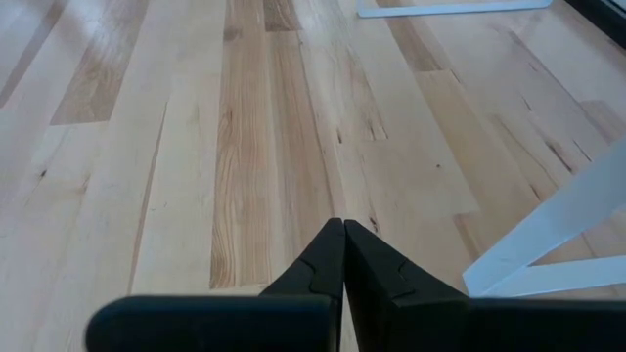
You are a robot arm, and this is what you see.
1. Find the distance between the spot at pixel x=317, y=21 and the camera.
approximately 34.5cm
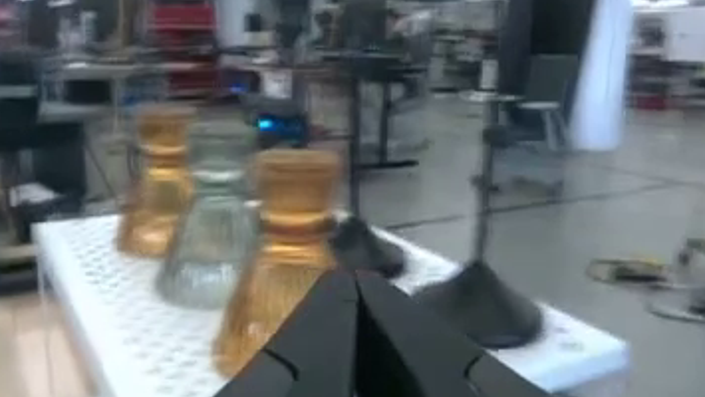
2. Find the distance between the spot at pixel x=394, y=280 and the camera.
approximately 37.9cm
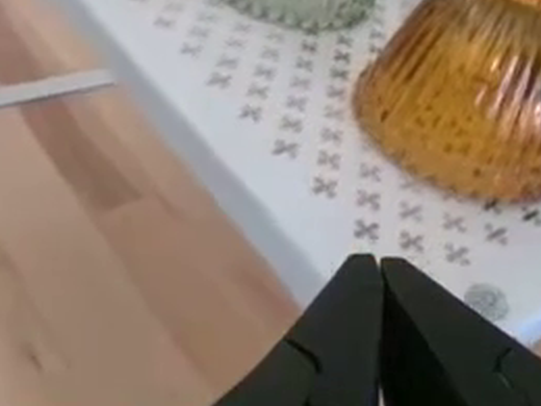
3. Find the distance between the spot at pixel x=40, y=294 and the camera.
approximately 31.2cm
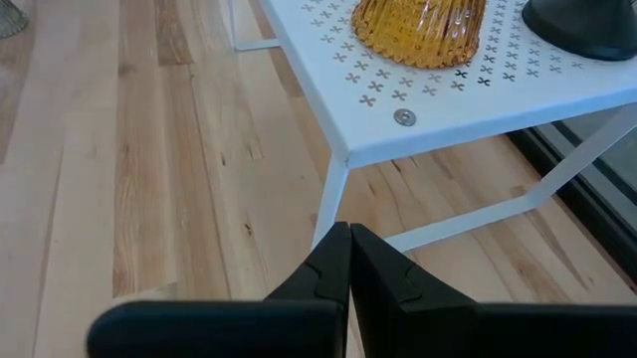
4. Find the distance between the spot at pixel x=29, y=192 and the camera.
approximately 26.5cm
